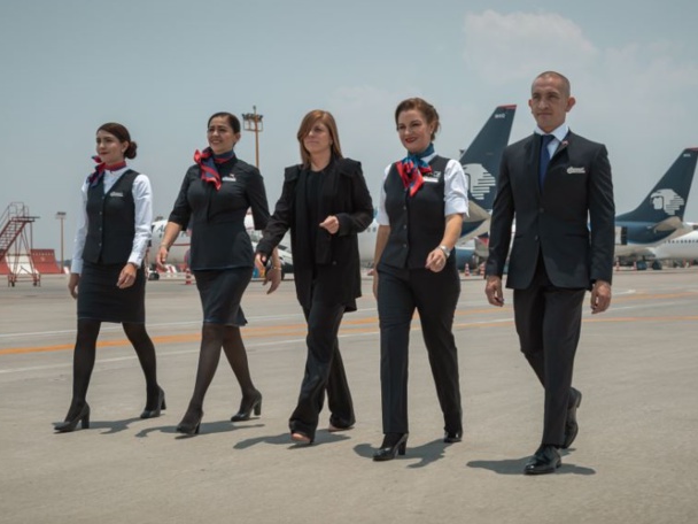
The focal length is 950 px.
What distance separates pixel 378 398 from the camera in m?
7.26

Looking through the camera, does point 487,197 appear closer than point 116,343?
No

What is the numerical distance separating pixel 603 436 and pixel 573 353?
0.94 metres

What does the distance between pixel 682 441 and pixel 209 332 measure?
290 centimetres

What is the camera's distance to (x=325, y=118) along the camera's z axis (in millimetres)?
5797

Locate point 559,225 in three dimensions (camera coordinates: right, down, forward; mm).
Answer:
(1083, -186, 4864)

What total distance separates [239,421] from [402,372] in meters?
1.56

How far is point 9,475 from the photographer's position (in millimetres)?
4675

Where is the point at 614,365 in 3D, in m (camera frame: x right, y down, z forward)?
(2.54, 0.99, 9.04)

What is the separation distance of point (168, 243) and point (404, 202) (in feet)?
5.62

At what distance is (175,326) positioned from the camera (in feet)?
50.3

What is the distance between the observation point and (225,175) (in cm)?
621

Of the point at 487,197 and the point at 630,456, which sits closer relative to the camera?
the point at 630,456

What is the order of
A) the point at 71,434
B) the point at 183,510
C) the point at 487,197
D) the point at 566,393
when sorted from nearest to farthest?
the point at 183,510
the point at 566,393
the point at 71,434
the point at 487,197

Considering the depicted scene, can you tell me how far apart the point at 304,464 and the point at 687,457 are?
196 cm

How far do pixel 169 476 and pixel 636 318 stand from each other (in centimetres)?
1266

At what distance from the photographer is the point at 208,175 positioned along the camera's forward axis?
6167 mm

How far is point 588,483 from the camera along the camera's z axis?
435 cm

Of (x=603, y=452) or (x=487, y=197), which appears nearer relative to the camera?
(x=603, y=452)

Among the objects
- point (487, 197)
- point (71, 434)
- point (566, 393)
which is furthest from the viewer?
point (487, 197)

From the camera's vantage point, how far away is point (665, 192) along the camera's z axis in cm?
6795

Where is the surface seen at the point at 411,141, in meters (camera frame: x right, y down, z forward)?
(0.36, -0.69, 5.45)

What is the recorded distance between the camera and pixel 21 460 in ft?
16.6
